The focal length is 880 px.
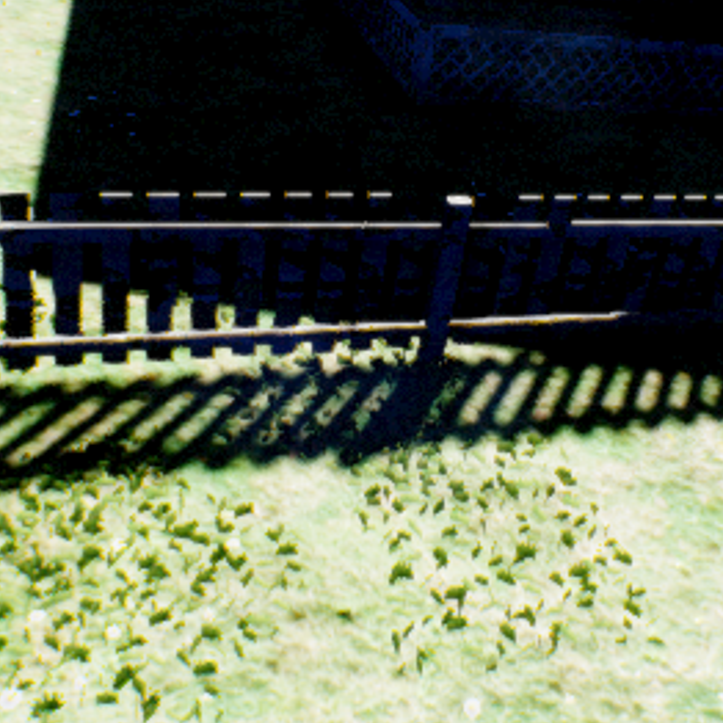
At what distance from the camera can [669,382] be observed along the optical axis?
666 cm

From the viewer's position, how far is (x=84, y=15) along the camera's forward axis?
12549 millimetres

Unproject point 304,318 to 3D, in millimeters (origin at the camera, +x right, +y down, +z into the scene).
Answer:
(-406, -368, 6724)

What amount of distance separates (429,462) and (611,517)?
115cm

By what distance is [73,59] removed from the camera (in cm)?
1094

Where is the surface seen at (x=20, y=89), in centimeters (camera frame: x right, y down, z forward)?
(-382, -311, 991)

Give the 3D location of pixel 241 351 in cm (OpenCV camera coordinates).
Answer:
(-80, -12, 622)

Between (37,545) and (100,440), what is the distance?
0.85 metres

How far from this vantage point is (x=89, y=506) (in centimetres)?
506

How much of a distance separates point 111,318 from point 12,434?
2.87ft

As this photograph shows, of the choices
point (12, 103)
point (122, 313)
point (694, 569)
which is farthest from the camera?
point (12, 103)

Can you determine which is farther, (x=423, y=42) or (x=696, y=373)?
(x=423, y=42)

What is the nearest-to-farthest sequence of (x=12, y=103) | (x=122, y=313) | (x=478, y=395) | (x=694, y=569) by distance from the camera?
(x=694, y=569) → (x=122, y=313) → (x=478, y=395) → (x=12, y=103)

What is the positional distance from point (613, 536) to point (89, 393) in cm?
335

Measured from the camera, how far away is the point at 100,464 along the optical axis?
537 cm

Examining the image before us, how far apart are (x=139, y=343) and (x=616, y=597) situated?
3.29 m

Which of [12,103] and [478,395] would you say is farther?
[12,103]

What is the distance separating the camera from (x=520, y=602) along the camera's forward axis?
4903mm

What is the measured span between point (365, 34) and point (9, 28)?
5.08 meters

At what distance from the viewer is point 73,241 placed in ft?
17.7

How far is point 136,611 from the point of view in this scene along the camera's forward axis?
4606mm

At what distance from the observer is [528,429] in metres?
6.05

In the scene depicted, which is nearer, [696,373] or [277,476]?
[277,476]
